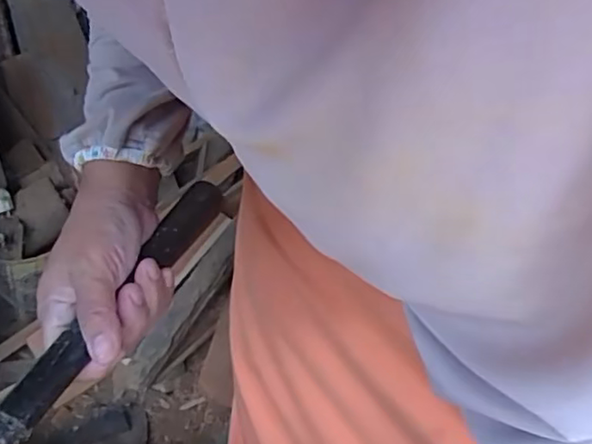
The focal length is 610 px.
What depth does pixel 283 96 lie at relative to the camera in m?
0.151

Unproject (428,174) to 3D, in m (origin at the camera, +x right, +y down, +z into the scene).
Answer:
(0.027, -0.010, 0.139)

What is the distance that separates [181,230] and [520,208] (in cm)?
27.2

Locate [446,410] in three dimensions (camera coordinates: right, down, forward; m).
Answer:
(0.110, 0.144, 0.518)

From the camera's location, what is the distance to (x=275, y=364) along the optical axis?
564 millimetres

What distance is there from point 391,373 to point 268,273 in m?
0.123

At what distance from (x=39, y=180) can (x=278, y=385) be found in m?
0.790

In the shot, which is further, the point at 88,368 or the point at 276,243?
the point at 276,243

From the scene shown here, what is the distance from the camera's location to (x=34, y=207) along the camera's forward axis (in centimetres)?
108.1

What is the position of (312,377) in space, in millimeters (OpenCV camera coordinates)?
(11, 132, 551)

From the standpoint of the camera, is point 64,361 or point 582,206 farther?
point 64,361

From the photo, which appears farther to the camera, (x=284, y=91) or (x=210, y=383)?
(x=210, y=383)

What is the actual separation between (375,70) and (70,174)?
1.166 m

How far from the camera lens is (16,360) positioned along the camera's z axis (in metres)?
1.040

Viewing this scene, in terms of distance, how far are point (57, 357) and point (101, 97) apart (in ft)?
0.541

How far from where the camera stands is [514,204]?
5.57 inches

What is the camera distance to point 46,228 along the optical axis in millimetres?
1099

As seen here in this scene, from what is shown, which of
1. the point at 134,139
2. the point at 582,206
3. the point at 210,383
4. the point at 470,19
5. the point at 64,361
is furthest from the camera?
the point at 210,383

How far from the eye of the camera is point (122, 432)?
0.951 m

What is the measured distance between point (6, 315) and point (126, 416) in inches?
12.88

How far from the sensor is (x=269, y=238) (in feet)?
1.739

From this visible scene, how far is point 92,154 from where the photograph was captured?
361 millimetres

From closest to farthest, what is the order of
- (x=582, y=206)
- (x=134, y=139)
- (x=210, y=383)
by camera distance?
(x=582, y=206) → (x=134, y=139) → (x=210, y=383)
